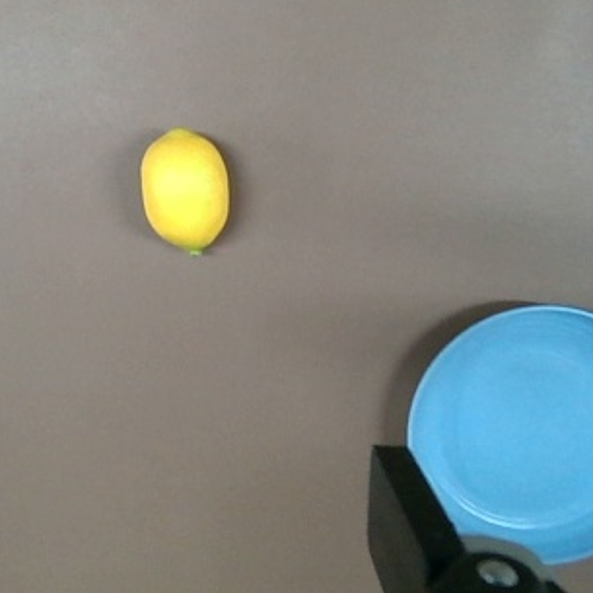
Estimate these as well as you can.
Which side border of the image, right or left, has less space between it and the blue plate @ (x=543, y=436)?
Options: left | right
right
Would cropping away the right half of this picture keep the lemon @ (x=183, y=174) in view?
Options: yes | no
yes
